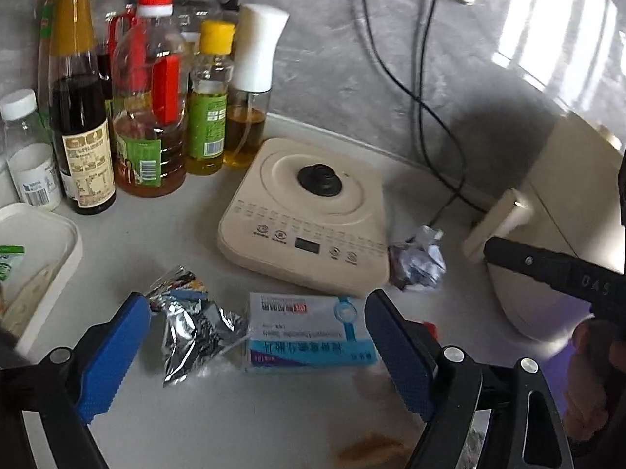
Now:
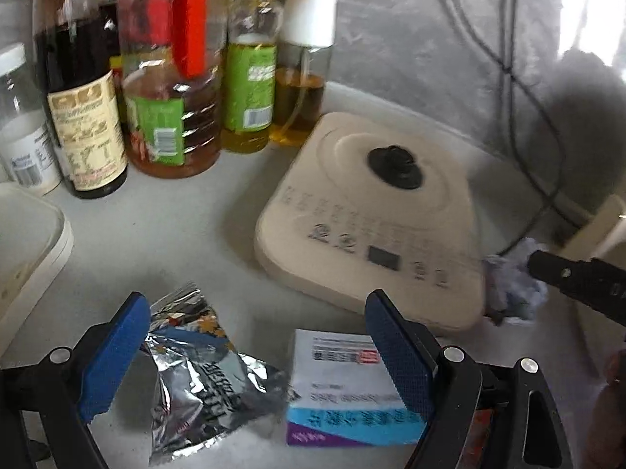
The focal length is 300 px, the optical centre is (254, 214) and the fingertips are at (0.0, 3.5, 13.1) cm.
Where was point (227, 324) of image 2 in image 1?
[207, 286]
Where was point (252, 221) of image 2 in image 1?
[214, 226]
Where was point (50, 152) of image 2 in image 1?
[57, 178]
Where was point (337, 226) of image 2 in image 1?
[274, 225]
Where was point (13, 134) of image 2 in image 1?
[25, 163]
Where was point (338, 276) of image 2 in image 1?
[275, 258]
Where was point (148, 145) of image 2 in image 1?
[135, 173]
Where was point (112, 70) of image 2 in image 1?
[105, 114]
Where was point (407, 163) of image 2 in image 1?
[329, 177]
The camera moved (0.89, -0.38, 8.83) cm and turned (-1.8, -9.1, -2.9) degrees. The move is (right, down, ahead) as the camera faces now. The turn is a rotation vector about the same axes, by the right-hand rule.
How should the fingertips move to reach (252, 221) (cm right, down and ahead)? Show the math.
In image 1: (214, 226)
Lens distortion: too large to triangulate
Depth ~ 22.8 cm
Right of the camera = (x - centre x) * depth / focal length = (252 - 254) * 22.8 / 300 = -0.2 cm
Down from the camera = (y - centre y) * depth / focal length = (221 - 214) * 22.8 / 300 = 0.5 cm
From the fingertips = (right, down, depth) - fingertips = (-0.2, 0.5, 22.8) - (0.0, 3.5, 13.1) = (-0.2, -3.0, 9.7) cm
Would closing now pinch that exact spot? no
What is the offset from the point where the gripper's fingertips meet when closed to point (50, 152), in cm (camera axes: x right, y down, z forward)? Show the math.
In image 1: (57, 178)
Lens distortion: noticeable, but triangulation still works here
With the camera's turn undone = (57, 178) rotated by (1.8, 9.1, 2.9) degrees = (121, 164)
Parallax in x = 121 - 50 = 71 px
Pixels from centre = 121 - 254 = -133 px
Depth = (focal length * move right - pixels from centre * move ahead) / parallax = (300 * 0.89 - (-133) * 8.83) / 71 = (267 - (-1174.39)) / 71 = 1441.39 / 71 = 20.3 cm
Right of the camera ~ -16.9 cm
Down from the camera ~ -5.1 cm
From the fingertips = (right, down, depth) - fingertips = (-16.9, -5.1, 20.3) - (0.0, 3.5, 13.1) = (-16.9, -8.6, 7.2) cm
Would closing now pinch that exact spot? no
